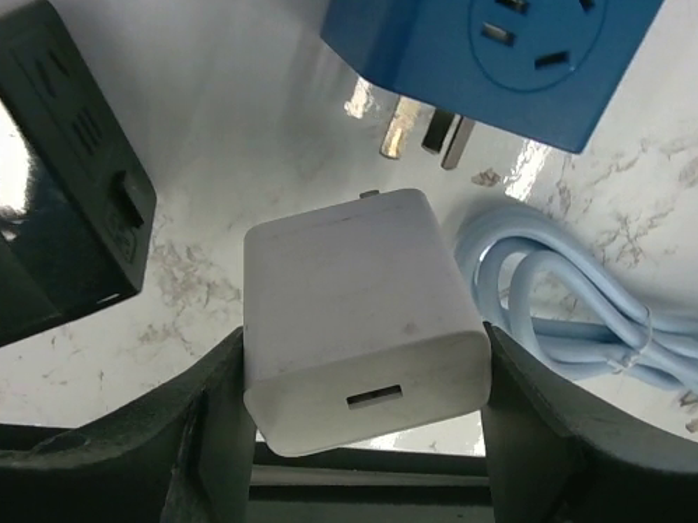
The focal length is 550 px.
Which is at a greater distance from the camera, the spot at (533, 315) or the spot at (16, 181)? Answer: the spot at (533, 315)
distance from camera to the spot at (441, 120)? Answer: 6.2 inches
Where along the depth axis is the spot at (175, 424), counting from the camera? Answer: 3.4 inches
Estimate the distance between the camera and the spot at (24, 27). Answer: 4.6 inches
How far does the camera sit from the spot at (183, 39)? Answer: 6.1 inches
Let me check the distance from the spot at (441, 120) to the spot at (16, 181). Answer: 4.2 inches
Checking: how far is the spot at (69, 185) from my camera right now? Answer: 4.3 inches
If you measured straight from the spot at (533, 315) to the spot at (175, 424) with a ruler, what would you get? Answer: 7.3 inches
